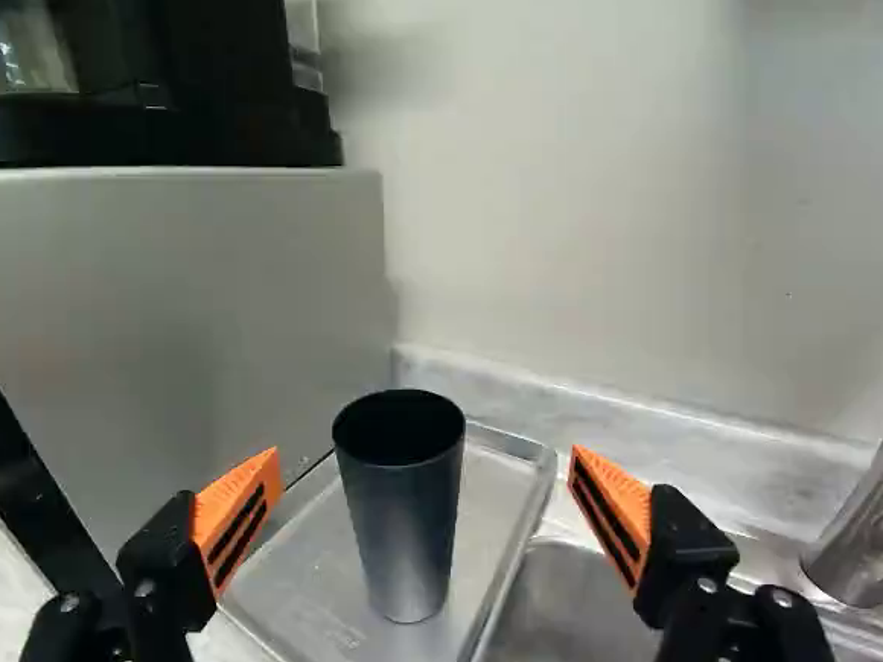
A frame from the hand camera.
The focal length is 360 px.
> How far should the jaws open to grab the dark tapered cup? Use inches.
Best guess: 2.9 inches.
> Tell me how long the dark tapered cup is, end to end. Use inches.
I'd guess 7.2 inches.
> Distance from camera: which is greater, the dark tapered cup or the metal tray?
The metal tray, it's more distant.
